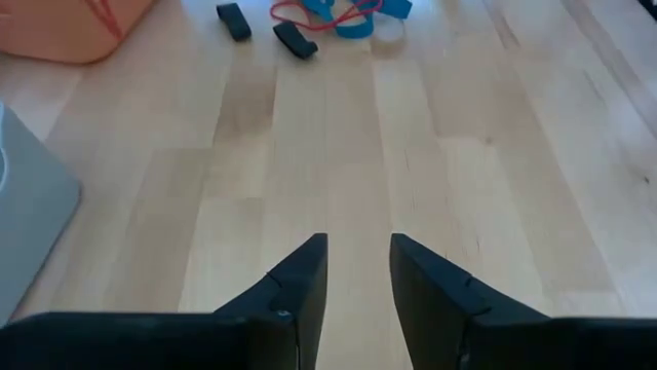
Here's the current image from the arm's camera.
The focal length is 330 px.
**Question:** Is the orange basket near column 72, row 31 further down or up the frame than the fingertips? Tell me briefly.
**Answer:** The orange basket near column 72, row 31 is further up in the frame.

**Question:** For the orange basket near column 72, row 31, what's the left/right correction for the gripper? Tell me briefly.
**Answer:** From here, 0.237m to the left.

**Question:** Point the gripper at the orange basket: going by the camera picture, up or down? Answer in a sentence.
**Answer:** Camera frame says up.

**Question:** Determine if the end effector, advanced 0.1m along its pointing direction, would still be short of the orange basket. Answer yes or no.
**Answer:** Yes.

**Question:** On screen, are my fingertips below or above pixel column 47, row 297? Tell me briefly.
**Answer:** In the camera image, the fingertips are above pixel column 47, row 297.

